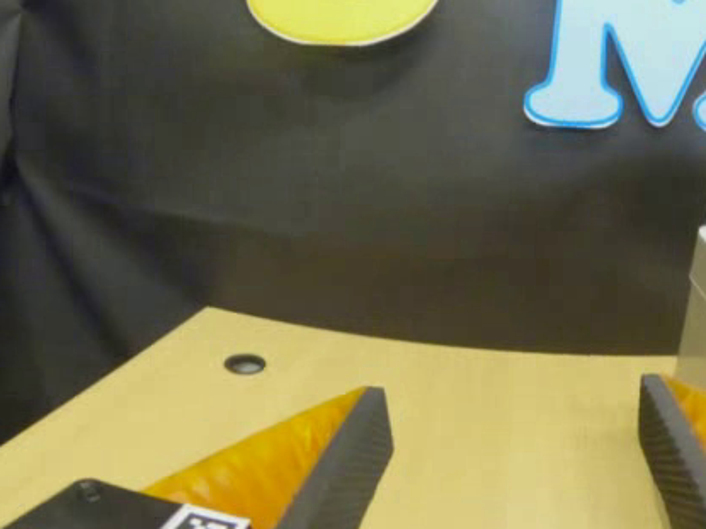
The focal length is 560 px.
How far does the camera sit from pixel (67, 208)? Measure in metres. That's 0.961 m.
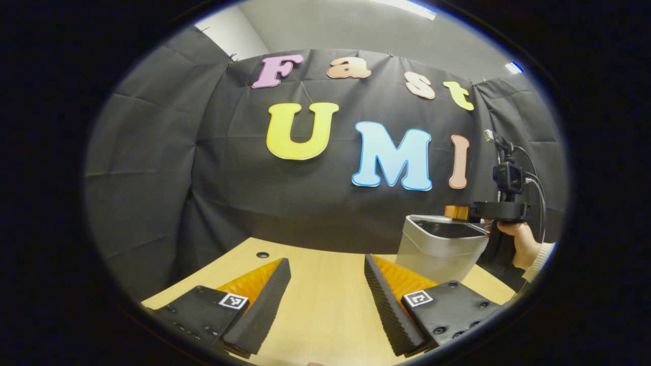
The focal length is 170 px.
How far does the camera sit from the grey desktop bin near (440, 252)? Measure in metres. That's 0.272 m.
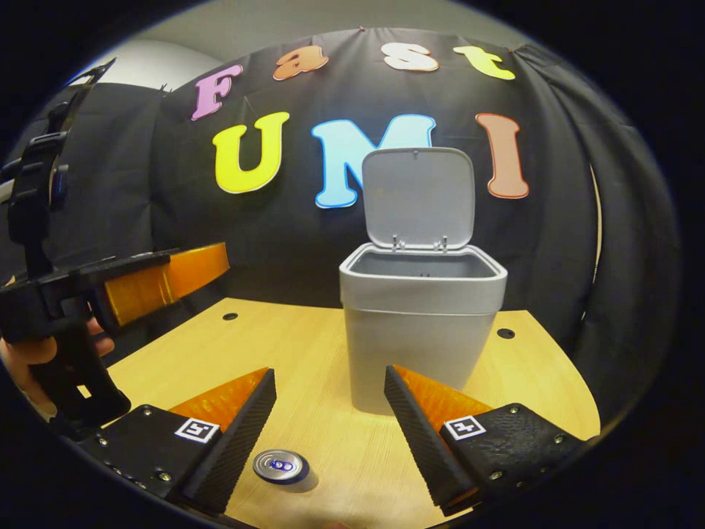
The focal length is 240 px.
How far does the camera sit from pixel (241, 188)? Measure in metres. That's 0.654 m.
